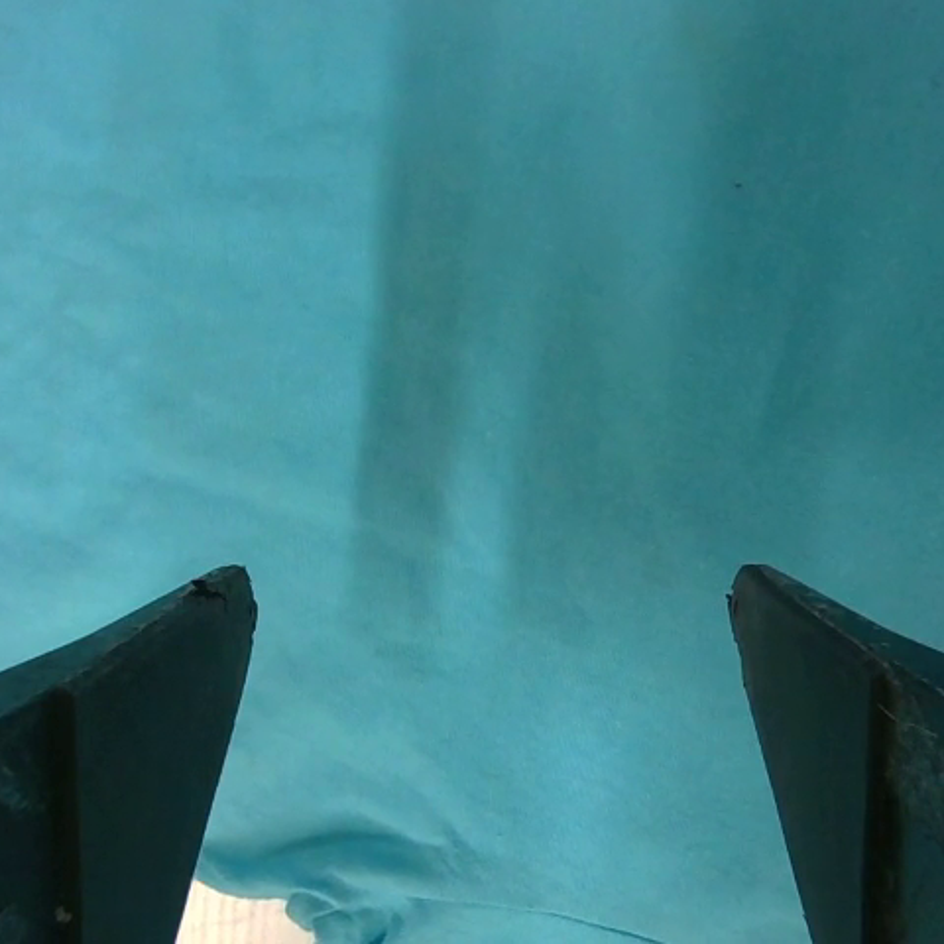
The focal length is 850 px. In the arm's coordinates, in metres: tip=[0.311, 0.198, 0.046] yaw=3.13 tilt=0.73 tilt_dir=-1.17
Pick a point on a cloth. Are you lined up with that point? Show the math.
Cloth: at (490, 313)
Where the gripper would land if it went straight down: (558, 525)
Offset right in the picture ≈ -0.015 m
Offset up in the picture ≈ 0.046 m
Picture right, in the arm's axes = (cos(yaw), sin(yaw)) = (cos(3.13), sin(3.13)) = (-1.000, 0.012)
Picture up, in the arm's axes = (-sin(yaw), cos(yaw)) = (-0.012, -1.000)
Move = offset right × picture right + offset up × picture up = -0.015 × (-1.000, 0.012) + 0.046 × (-0.012, -1.000) = (0.014, -0.046) m
New position = tip + move = (0.311, 0.198) + (0.014, -0.046) = (0.325, 0.152) m
Distance to move = √(0.014² + (-0.046)²) = 0.048 m
Lined up (within 0.02 m)? 0.048 ≥ 0.02, so no
